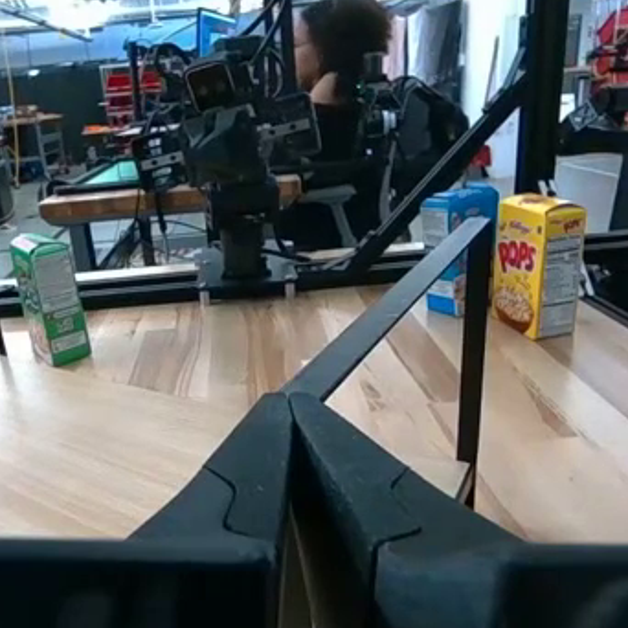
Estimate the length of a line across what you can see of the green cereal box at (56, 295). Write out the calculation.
Physical size ≈ 5.3 cm
Endpoints: (23, 304), (75, 291)
Apparent size = √((75 - 23)² + (304 - 291)²) = 54 px
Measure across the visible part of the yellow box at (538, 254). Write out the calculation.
Physical size ≈ 13.3 cm
Endpoints: (531, 338), (543, 197)
Apparent size = √((543 - 531)² + (338 - 197)²) = 142 px
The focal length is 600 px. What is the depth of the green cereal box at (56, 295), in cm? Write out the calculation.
Distance from the camera = focal length × physical size / apparent size = 600 × 5.3 / 54 = 58.9 cm
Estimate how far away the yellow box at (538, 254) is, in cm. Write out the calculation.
Distance from the camera = focal length × physical size / apparent size = 600 × 13.3 / 142 = 56.2 cm
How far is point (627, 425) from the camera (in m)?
0.42
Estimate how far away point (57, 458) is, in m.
0.38
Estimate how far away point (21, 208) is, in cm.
505.7
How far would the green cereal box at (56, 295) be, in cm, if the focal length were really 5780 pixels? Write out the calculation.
Distance from the camera = focal length × physical size / apparent size = 5780 × 5.3 / 54 = 567.3 cm
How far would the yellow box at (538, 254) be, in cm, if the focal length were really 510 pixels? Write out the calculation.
Distance from the camera = focal length × physical size / apparent size = 510 × 13.3 / 142 = 47.8 cm
